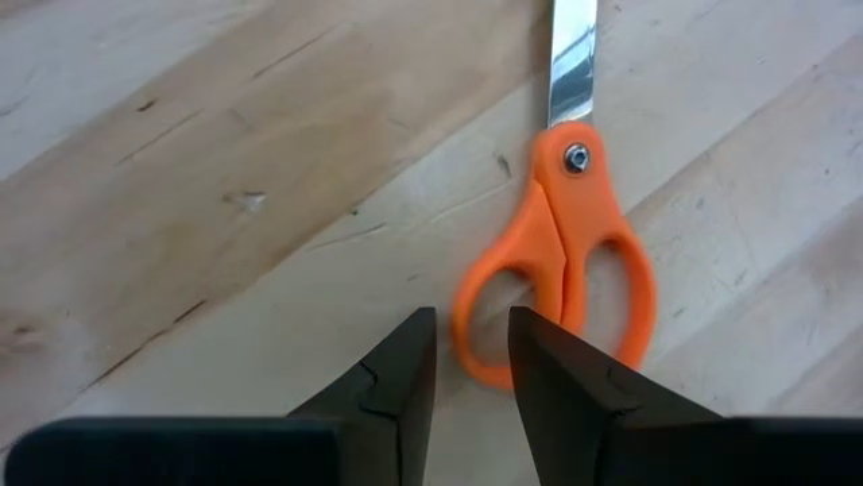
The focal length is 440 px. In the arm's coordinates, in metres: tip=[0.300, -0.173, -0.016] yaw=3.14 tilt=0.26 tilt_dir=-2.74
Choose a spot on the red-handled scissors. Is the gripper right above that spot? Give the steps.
Red-handled scissors: pixel (571, 220)
Spot straight below the gripper: (475, 323)
Error right in the image ~ 0.020 m
Error up in the image ~ 0.027 m
Image right, in the arm's axes = (cos(yaw), sin(yaw)) = (cos(3.14), sin(3.14)) = (-1.000, 0.002)
Image up, in the arm's axes = (-sin(yaw), cos(yaw)) = (-0.002, -1.000)
Move = error right * image right + error up * image up = 0.020 * (-1.000, 0.002) + 0.027 * (-0.002, -1.000) = (-0.020, -0.027) m
New position = tip + move = (0.300, -0.173) + (-0.020, -0.027) = (0.280, -0.200) m
Length of the move = sqrt((-0.020)**2 + (-0.027)**2) = 0.034 m
Lined up (within 0.02 m)? 0.034 >= 0.02, so no
